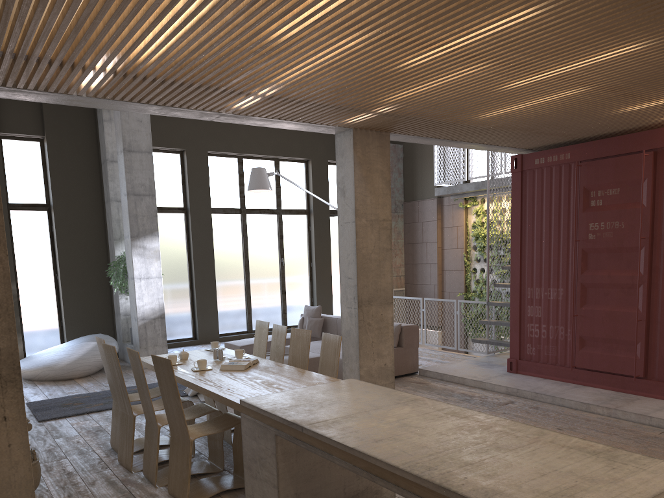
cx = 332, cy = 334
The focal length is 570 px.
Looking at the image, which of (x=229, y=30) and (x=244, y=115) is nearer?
(x=229, y=30)

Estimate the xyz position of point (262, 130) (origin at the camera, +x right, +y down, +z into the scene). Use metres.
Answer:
(-1.62, -4.76, 13.23)

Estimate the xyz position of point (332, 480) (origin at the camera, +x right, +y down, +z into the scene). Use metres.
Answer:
(0.01, 1.02, 3.98)

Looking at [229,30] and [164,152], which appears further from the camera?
[164,152]

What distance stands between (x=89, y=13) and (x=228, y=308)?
10439mm

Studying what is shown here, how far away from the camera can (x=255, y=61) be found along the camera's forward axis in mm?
3918

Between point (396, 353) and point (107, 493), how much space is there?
493 centimetres

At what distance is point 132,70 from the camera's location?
13.2 ft

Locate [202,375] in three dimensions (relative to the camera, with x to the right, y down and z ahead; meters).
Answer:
(-1.17, 0.37, 5.15)

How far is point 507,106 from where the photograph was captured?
544cm

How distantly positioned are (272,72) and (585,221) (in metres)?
4.74

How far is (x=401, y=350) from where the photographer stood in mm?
8698

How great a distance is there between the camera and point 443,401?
289 inches

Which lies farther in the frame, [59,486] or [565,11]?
[59,486]

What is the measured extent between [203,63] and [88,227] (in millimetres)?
8036

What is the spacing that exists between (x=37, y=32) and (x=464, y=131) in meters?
4.56

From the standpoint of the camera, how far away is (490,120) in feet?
19.7

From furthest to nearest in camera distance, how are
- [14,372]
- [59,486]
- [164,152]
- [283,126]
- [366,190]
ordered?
[164,152]
[366,190]
[283,126]
[59,486]
[14,372]

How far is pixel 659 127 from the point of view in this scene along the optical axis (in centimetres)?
665

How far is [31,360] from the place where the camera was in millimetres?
9655

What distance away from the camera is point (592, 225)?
710cm

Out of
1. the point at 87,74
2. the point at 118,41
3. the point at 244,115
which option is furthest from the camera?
the point at 244,115

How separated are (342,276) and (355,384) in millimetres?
2426
